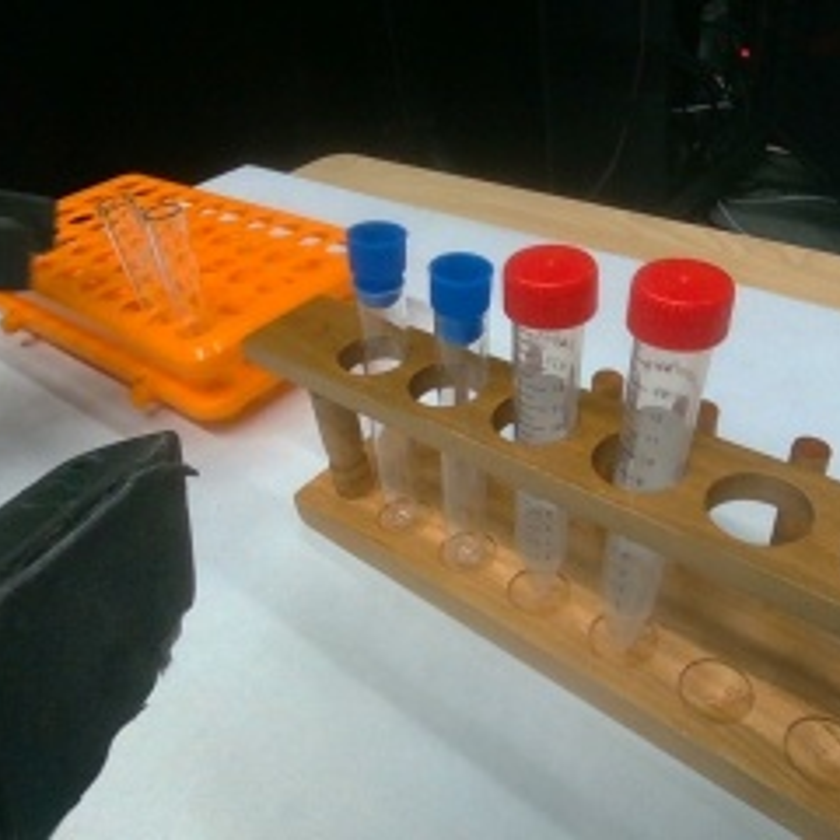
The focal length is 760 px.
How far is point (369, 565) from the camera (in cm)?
27.6
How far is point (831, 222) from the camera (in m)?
1.814
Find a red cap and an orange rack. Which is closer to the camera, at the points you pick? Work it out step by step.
Red cap: pixel (551, 271), depth ≈ 16.2 cm
Orange rack: pixel (267, 253), depth ≈ 38.5 cm
Compare the depths: 16.2 < 38.5
Closer: red cap
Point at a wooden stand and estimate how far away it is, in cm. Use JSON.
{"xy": [796, 684], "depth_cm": 20.7}
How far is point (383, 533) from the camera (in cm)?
26.7
